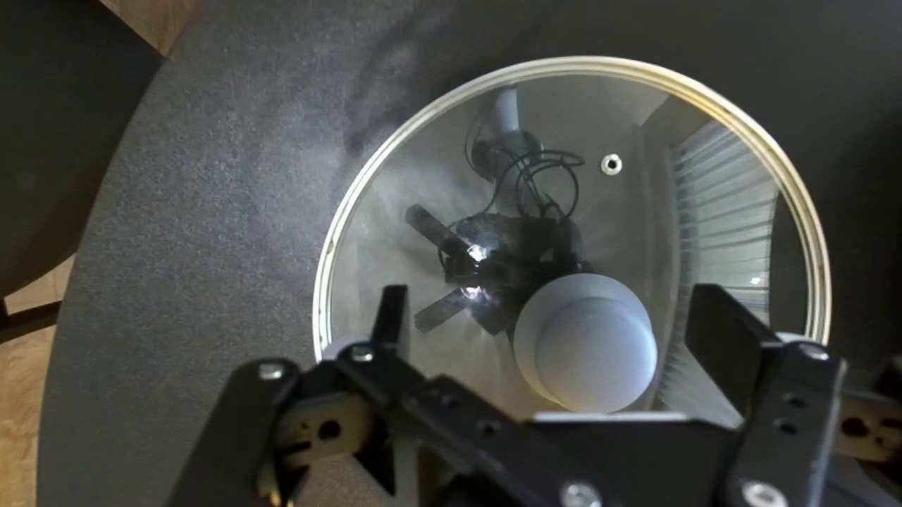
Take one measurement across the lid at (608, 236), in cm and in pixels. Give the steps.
Physical size: about 25.1 cm
Edges: (328, 234), (823, 239)
Size in pixels = sqrt((823 - 328)^2 + (239 - 234)^2) = 495 px
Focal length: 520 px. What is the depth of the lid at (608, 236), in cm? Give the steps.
Depth = focal length * physical size / size in pixels = 520 * 25.1 / 495 = 26.4 cm
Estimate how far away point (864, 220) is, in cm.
26.7
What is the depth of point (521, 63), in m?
0.252
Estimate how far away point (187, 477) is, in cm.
8.1
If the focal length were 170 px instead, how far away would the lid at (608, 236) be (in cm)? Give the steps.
Depth = focal length * physical size / size in pixels = 170 * 25.1 / 495 = 8.6 cm
